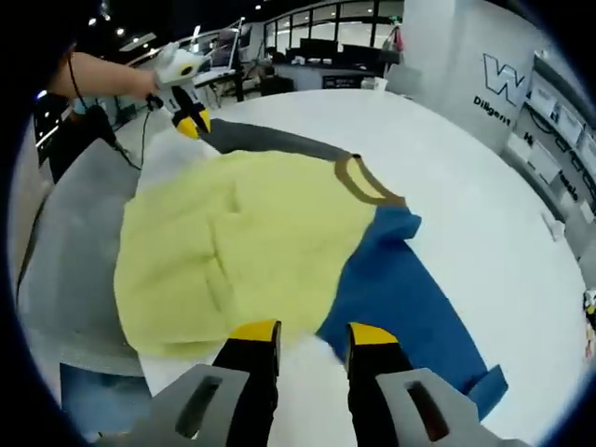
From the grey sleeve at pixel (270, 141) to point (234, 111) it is 30.4 cm.
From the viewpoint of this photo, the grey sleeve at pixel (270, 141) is 36.7 cm away.
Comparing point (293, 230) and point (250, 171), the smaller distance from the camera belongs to point (293, 230).
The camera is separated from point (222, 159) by 32.8 cm.
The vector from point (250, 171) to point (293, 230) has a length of 14.3 cm.
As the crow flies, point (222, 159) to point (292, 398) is 37.6 cm.
